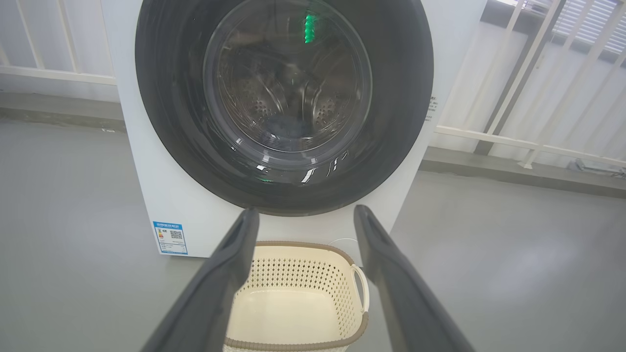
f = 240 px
nearer the camera? the spot at (322, 235) or the spot at (280, 99)
The spot at (280, 99)
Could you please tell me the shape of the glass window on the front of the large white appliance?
Round, like a circle.
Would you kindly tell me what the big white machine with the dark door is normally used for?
It is normally used for washing laundry.
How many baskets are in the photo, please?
There is one basket in the photo.
